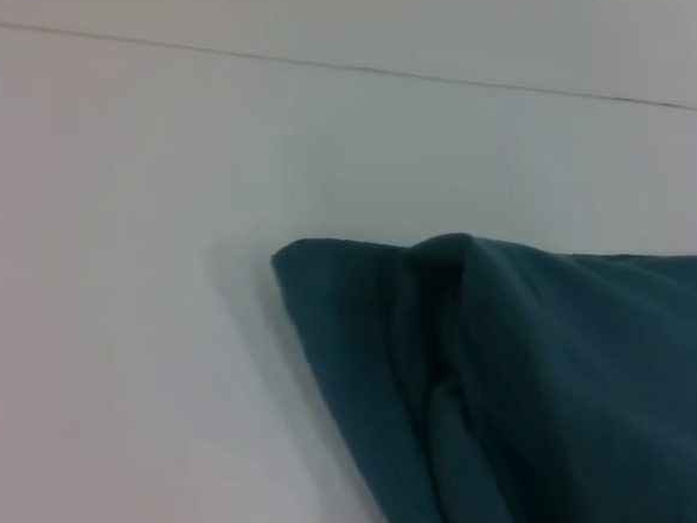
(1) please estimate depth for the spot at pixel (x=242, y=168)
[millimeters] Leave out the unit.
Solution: 261
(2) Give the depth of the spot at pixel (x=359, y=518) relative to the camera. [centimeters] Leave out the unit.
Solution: 19.9
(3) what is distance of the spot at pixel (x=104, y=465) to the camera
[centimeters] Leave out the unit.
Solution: 18.5
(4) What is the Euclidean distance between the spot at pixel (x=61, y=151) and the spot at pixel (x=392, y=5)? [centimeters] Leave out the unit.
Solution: 18.5
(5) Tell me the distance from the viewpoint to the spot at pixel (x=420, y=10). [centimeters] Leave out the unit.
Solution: 35.9
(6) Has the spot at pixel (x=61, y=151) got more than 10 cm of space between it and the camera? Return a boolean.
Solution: True
